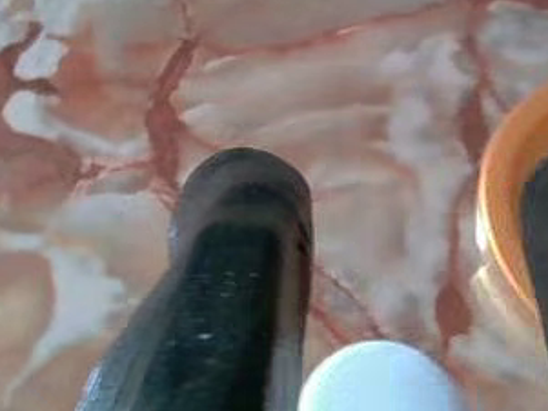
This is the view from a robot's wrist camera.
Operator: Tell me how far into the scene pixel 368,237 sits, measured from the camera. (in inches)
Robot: Approximately 12.1 in.
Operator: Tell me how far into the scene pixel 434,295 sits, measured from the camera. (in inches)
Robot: Approximately 11.5 in.
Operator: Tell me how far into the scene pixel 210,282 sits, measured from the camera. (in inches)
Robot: Approximately 2.8 in.
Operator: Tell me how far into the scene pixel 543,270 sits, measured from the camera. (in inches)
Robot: Approximately 3.8 in.
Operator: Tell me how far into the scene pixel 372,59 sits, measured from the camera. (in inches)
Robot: Approximately 14.3 in.
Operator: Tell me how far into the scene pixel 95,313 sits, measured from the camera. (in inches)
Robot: Approximately 11.8 in.
